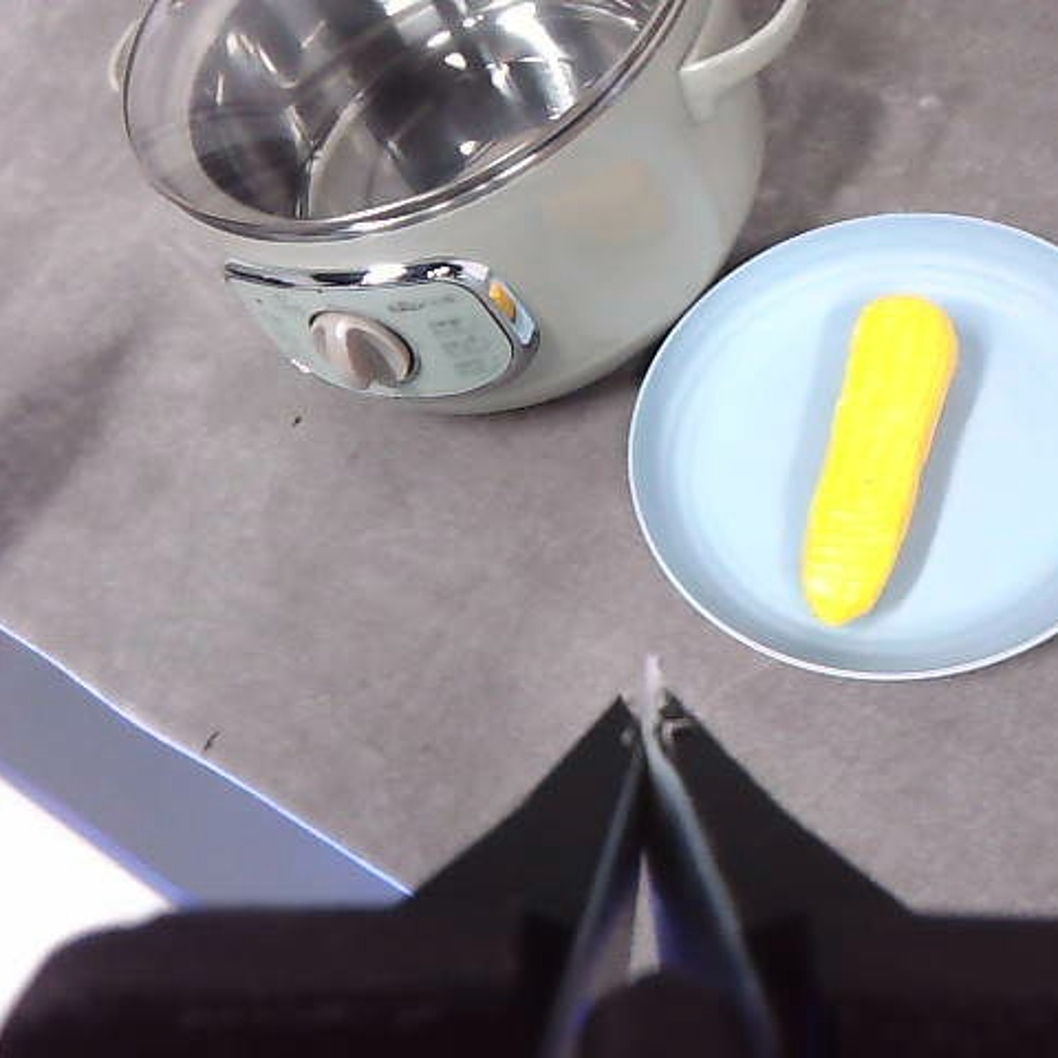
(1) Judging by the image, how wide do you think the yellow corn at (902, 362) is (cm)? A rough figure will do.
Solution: 3 cm
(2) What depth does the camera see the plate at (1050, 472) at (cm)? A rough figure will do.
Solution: 37 cm
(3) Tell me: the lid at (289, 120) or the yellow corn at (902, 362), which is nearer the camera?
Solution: the yellow corn
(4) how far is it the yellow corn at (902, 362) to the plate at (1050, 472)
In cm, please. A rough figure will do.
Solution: 7 cm
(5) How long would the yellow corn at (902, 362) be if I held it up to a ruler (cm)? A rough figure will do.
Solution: 13 cm
